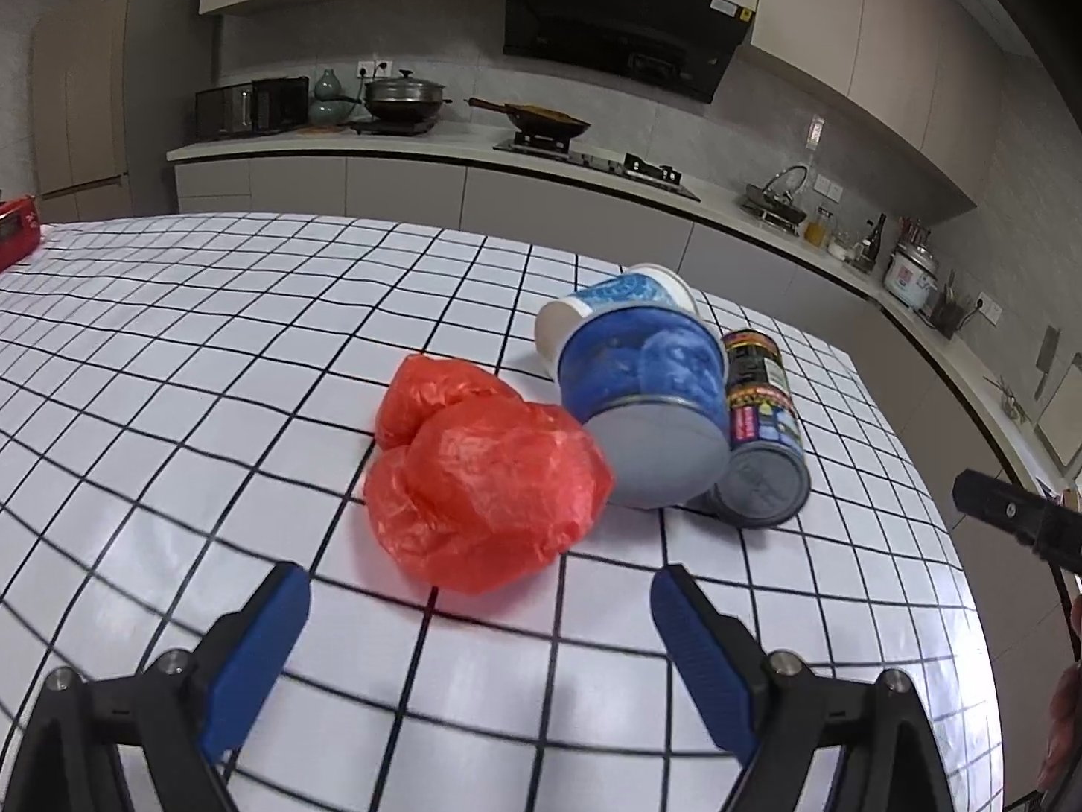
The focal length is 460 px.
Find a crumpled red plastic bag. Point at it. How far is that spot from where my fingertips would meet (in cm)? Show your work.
Where the fingertips would meet: at (473, 561), depth ≈ 13.1 cm
Crumpled red plastic bag: at (485, 479), depth ≈ 13.9 cm
Ahead = object depth - fingertip depth = 13.9 - 13.1 = 0.8 cm
Right of the fingertips ≈ 0.3 cm
Down from the fingertips ≈ -2.4 cm
Straight-line distance = sqrt(ahead^2 + right^2 + down^2) = sqrt(0.8^2 + 0.3^2 + (-2.4)^2) = 2.5 cm
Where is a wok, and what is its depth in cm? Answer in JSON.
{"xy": [548, 121], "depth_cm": 127.6}
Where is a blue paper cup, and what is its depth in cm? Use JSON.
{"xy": [645, 397], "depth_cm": 14.7}
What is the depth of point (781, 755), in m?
0.044
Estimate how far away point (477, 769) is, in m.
0.110
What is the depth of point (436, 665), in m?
0.134
